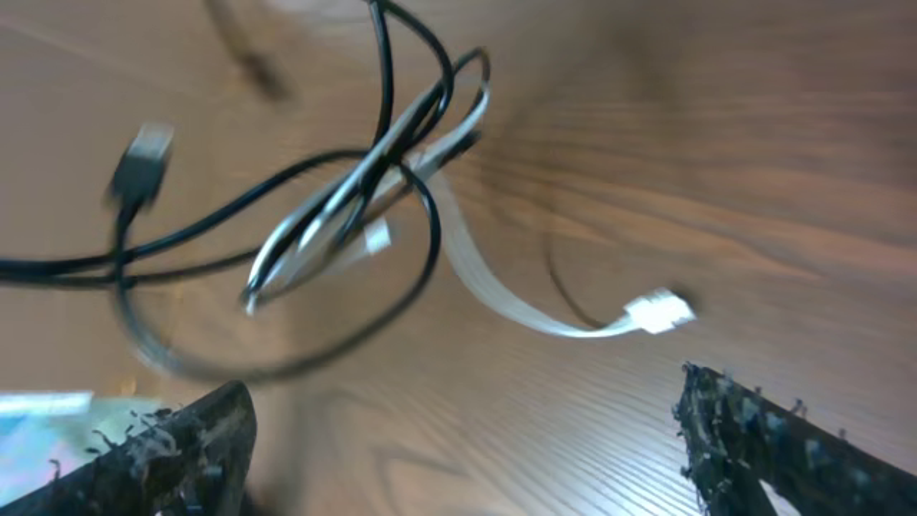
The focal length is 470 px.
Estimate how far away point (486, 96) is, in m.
0.38
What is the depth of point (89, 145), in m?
0.79
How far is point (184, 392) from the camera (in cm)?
79.2
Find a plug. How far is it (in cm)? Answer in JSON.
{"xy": [656, 310], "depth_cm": 25.7}
